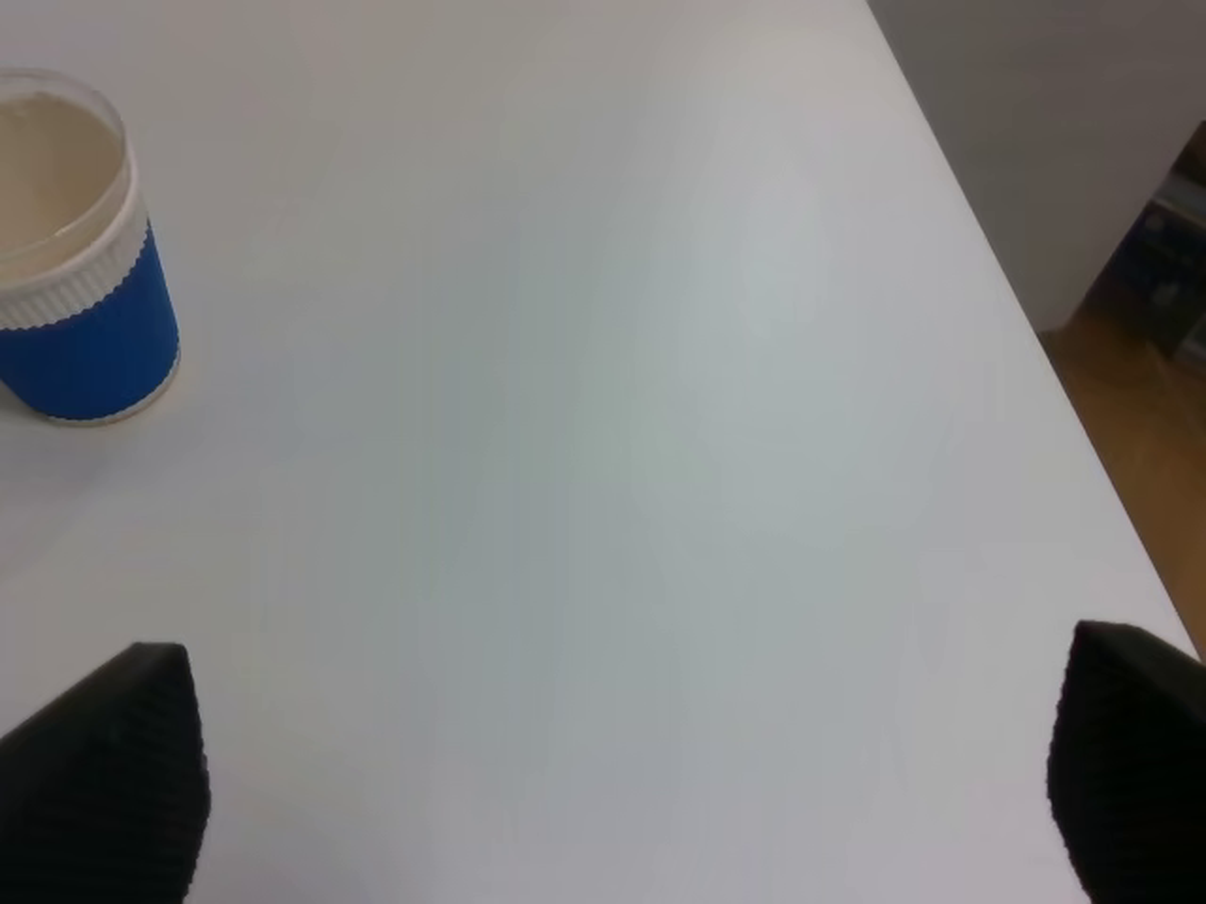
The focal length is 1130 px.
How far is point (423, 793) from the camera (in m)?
0.337
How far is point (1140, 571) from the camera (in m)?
0.396
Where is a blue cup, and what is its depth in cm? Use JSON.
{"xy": [89, 339], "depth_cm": 35.6}
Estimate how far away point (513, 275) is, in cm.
45.1
